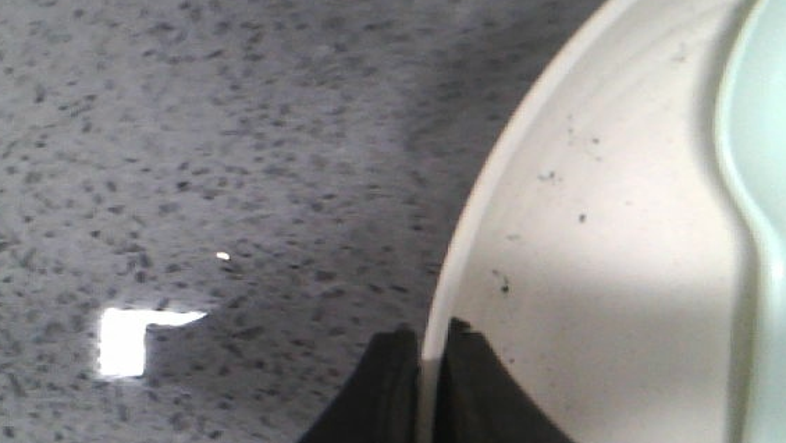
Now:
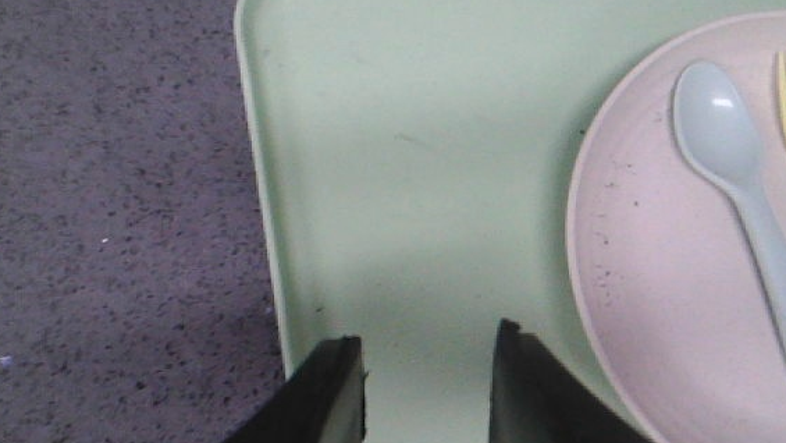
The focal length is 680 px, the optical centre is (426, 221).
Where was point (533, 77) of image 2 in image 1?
out of view
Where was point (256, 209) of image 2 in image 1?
out of view
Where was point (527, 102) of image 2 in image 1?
out of view
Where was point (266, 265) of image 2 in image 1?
out of view
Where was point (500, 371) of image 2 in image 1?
on the gripper
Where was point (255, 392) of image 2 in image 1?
out of view
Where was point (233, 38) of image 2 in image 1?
out of view
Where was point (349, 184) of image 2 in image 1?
out of view
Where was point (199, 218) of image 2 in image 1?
out of view
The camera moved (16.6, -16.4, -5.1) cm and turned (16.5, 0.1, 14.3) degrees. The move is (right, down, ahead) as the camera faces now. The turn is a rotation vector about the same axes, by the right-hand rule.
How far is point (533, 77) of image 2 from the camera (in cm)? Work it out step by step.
Same point in image 1: out of view, so can't triangulate
Estimated depth ≈ 29.3 cm
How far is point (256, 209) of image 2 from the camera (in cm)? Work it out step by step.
Same point in image 1: out of view, so can't triangulate
Estimated depth ≈ 27.1 cm
